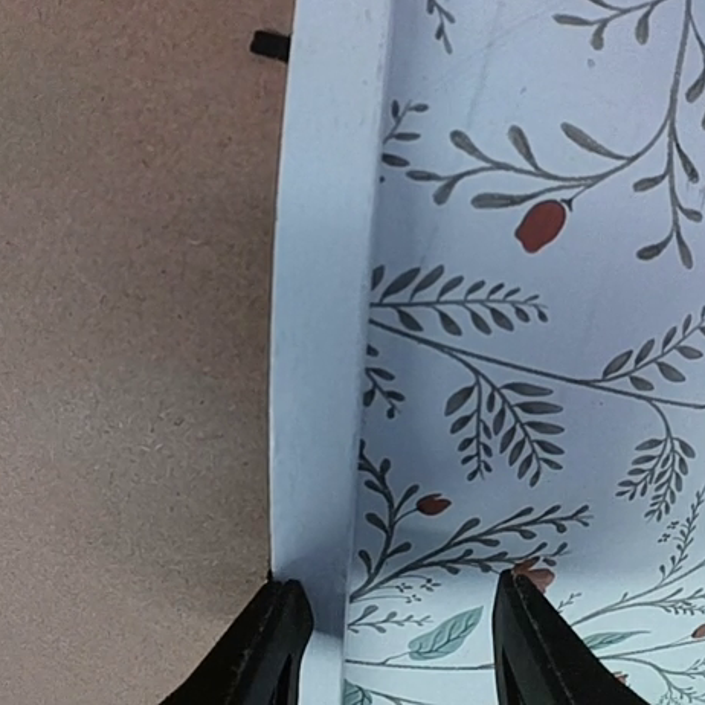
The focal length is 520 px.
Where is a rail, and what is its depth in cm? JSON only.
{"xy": [333, 278], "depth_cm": 8.0}
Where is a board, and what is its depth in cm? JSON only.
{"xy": [83, 356], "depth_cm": 8.9}
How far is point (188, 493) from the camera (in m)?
0.095
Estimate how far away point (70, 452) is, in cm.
9.4
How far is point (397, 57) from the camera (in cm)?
8.5
